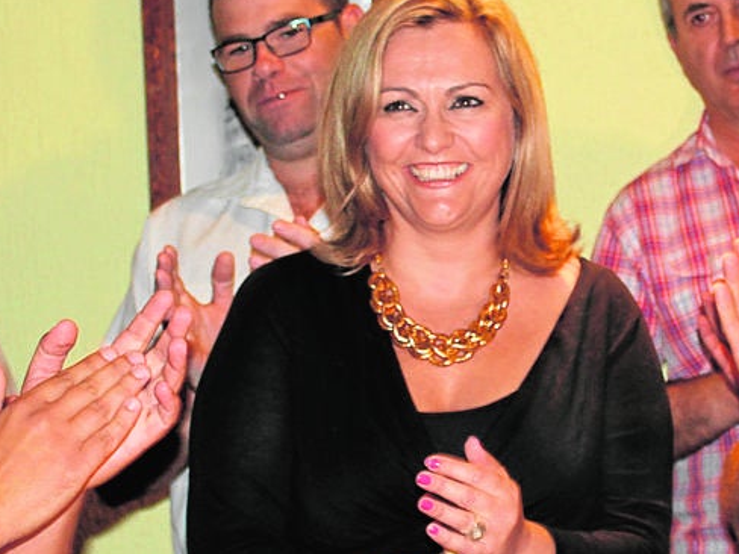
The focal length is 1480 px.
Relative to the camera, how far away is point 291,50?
323cm

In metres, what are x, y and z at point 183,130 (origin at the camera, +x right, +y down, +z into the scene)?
(-0.44, -0.35, 3.63)

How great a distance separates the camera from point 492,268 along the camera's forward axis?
2478mm

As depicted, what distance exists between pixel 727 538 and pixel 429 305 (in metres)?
1.07

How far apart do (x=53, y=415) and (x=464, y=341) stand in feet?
2.26

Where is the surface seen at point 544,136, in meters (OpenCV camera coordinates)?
(0.30, -0.24, 2.50)

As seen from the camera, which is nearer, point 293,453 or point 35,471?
point 35,471

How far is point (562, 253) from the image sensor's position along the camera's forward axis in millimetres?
2488

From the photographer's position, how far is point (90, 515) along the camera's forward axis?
12.0 feet

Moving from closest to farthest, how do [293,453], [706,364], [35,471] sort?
[35,471] → [293,453] → [706,364]

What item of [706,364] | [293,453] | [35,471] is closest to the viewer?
[35,471]

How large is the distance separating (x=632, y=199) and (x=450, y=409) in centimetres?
118

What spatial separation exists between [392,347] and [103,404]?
0.53 metres

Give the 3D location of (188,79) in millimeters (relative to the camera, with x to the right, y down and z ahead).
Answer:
(-431, -473, 3623)

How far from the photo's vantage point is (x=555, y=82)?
3602 millimetres

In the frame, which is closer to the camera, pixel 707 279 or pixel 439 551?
pixel 439 551

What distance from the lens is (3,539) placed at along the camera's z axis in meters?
1.85

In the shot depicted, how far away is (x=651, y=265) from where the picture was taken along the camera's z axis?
325 cm

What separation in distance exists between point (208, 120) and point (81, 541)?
1.07m

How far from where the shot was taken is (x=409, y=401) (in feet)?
7.47

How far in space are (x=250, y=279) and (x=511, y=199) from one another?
17.9 inches

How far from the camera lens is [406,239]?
2.48 m

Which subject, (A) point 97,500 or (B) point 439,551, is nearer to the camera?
(B) point 439,551
